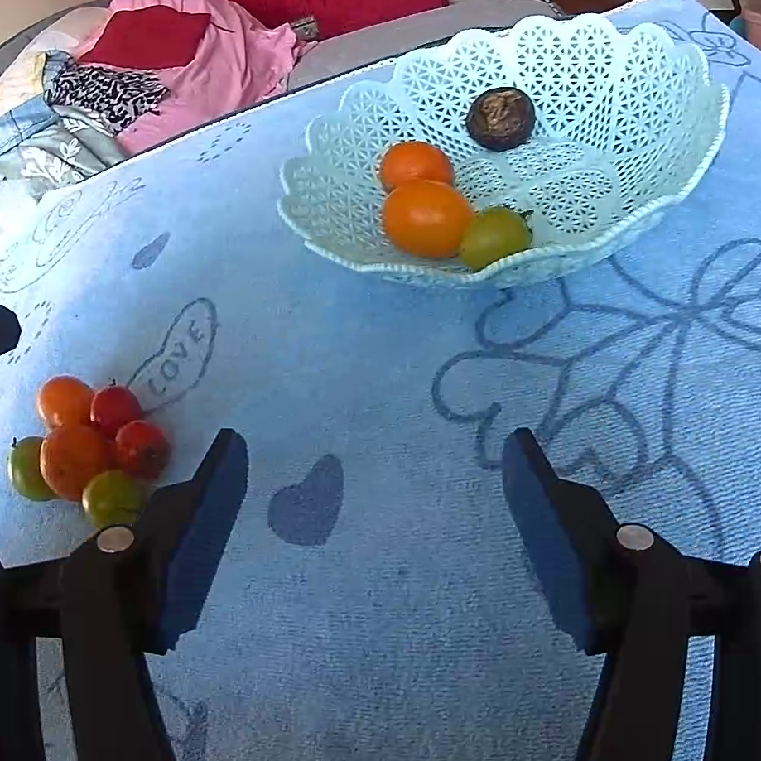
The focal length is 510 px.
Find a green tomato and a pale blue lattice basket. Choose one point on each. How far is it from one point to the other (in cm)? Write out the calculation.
Green tomato: pixel (498, 233), depth ≈ 20.3 cm
Pale blue lattice basket: pixel (631, 113), depth ≈ 23.3 cm
Offset across the image ≈ 11.5 cm
Depth offset = 23.3 - 20.3 = 3.0 cm
Straight-line distance = √(offset across the image² + depth offset²) = √(11.5² + 3.0²) = 11.9 cm
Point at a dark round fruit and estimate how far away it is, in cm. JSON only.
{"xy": [502, 118], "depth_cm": 26.4}
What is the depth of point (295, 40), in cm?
201.4
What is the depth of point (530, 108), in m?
0.266
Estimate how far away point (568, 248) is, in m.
0.142
